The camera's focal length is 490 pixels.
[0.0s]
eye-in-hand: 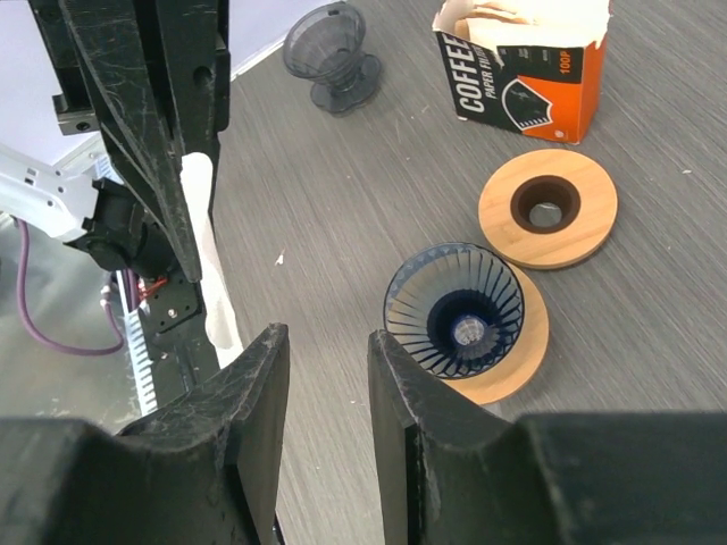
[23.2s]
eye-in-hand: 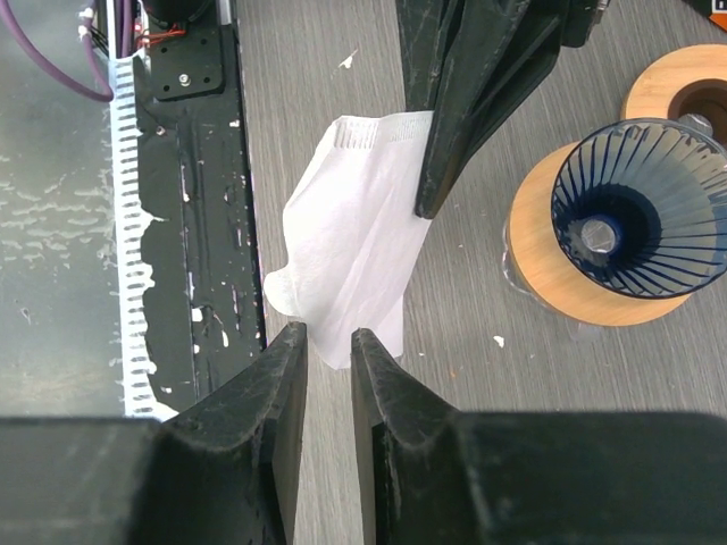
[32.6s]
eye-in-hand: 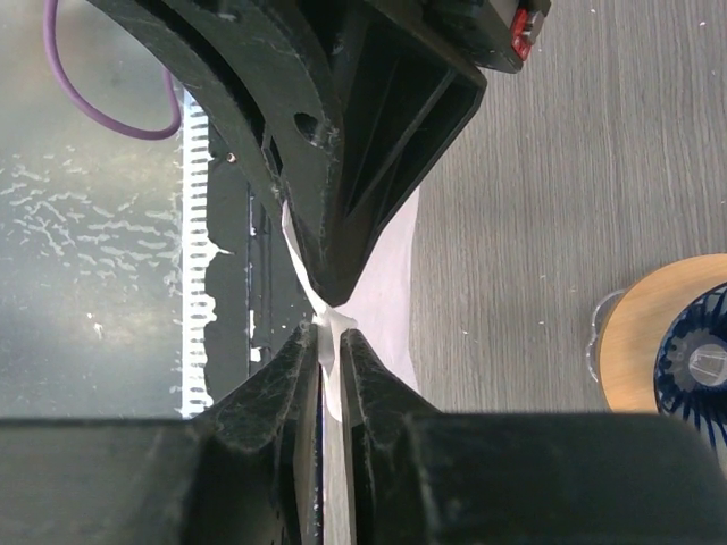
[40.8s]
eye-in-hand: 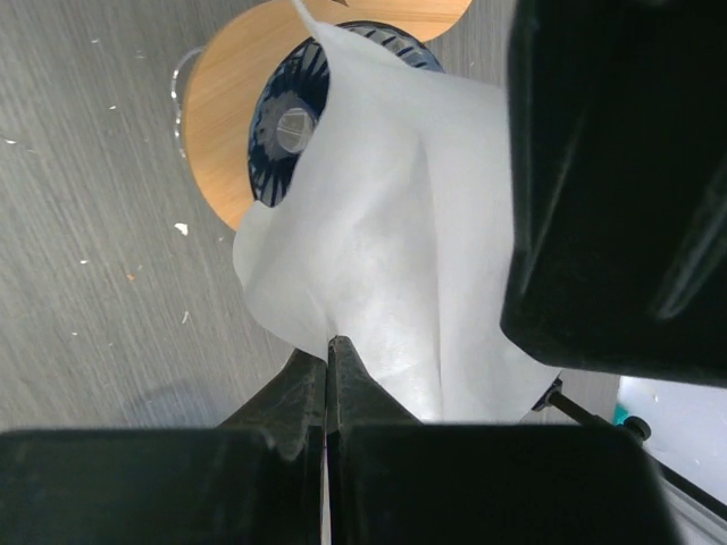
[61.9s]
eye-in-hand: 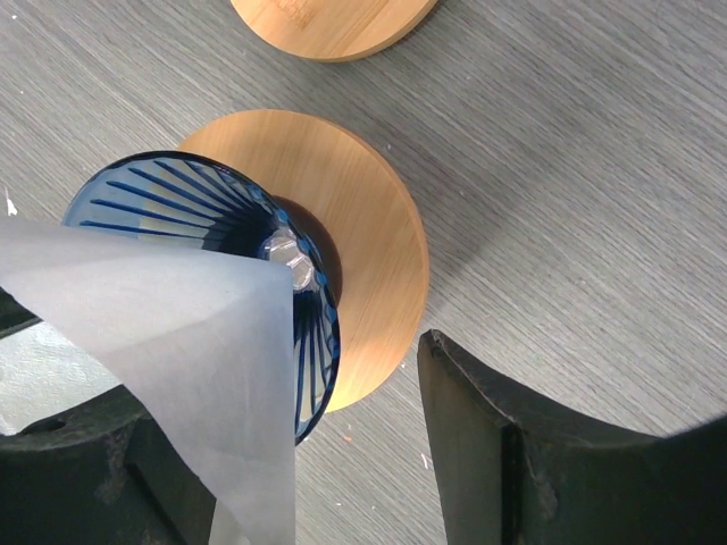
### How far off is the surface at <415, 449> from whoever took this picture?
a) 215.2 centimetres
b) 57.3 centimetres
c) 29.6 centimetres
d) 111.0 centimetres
c) 29.6 centimetres

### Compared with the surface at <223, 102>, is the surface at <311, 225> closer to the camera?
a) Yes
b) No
a) Yes

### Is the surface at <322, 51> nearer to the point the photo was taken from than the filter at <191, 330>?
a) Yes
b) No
b) No

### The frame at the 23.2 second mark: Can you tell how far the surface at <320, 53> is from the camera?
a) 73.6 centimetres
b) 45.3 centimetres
b) 45.3 centimetres

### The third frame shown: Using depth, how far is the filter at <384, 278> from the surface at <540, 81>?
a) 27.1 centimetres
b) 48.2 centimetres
a) 27.1 centimetres

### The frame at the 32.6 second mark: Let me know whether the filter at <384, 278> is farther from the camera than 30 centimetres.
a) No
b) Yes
a) No

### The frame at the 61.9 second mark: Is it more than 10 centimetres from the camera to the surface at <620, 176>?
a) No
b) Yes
b) Yes

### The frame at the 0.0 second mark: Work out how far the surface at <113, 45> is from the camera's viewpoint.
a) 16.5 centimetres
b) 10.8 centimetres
a) 16.5 centimetres

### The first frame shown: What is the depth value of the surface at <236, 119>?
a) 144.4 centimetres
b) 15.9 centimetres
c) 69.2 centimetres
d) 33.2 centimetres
c) 69.2 centimetres

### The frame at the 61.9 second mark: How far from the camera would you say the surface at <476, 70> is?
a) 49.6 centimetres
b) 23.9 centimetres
b) 23.9 centimetres

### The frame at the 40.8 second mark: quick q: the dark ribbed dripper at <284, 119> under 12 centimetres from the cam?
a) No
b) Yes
a) No

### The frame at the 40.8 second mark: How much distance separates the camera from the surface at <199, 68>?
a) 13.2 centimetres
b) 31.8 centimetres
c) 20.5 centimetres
c) 20.5 centimetres

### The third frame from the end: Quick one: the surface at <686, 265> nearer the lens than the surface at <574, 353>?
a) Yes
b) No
a) Yes

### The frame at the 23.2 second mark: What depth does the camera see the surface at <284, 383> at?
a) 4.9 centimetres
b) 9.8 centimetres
b) 9.8 centimetres

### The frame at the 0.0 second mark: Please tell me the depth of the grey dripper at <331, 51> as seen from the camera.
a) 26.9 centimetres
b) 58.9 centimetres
b) 58.9 centimetres

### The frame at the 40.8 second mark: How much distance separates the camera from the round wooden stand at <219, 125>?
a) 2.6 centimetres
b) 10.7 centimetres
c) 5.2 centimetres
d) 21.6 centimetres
d) 21.6 centimetres

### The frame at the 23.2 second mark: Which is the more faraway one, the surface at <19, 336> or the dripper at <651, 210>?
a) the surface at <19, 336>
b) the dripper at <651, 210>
a) the surface at <19, 336>

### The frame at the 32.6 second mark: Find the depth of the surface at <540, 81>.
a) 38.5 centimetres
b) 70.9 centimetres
a) 38.5 centimetres

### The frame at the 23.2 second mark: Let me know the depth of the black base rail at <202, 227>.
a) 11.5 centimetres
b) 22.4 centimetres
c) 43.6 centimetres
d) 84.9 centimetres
c) 43.6 centimetres

